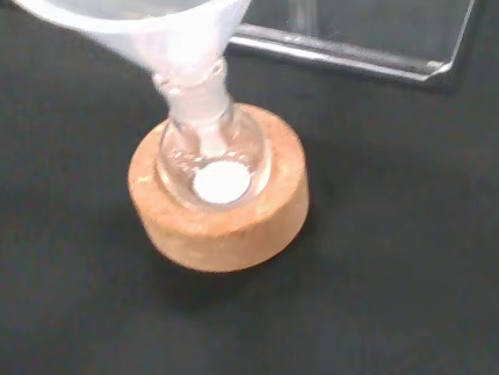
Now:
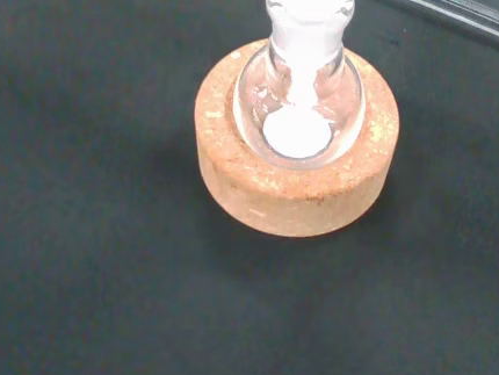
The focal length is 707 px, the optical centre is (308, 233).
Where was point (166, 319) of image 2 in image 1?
[128, 359]
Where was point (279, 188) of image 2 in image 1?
[205, 229]
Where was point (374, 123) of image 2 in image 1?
[282, 162]
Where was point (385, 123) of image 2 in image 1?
[291, 160]
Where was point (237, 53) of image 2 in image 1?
[160, 127]
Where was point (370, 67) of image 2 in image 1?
[275, 118]
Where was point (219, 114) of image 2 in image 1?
[149, 178]
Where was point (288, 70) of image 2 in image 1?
[193, 130]
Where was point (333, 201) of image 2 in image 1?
[254, 232]
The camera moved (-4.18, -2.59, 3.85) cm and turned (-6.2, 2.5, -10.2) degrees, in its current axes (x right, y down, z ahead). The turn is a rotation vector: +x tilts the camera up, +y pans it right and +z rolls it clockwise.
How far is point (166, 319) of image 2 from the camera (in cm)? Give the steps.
Same point in image 1: (128, 359)
Lens distortion: small
With the camera's turn undone = (128, 359) rotated by (6.2, -2.5, 10.2) degrees = (84, 246)
Disparity in x = 84 - 166 = -82 px
Pixels from centre = 84 - 308 = -224 px
Depth = (focal length · move right - pixels from centre · move ahead) / disparity = (707 · (-4.18) - (-224) · 3.85) / (-82) = (-2955.26 - (-862.4)) / (-82) = -2092.86 / (-82) = 25.5 cm
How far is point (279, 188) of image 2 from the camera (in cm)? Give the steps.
Same point in image 1: (205, 229)
Lens distortion: small
With the camera's turn undone = (205, 229) rotated by (6.2, -2.5, 10.2) degrees = (182, 131)
Disparity in x = 182 - 279 = -97 px
Pixels from centre = 182 - 308 = -126 px
Depth = (focal length · move right - pixels from centre · move ahead) / disparity = (707 · (-4.18) - (-126) · 3.85) / (-97) = (-2955.26 - (-485.1)) / (-97) = -2470.16 / (-97) = 25.5 cm
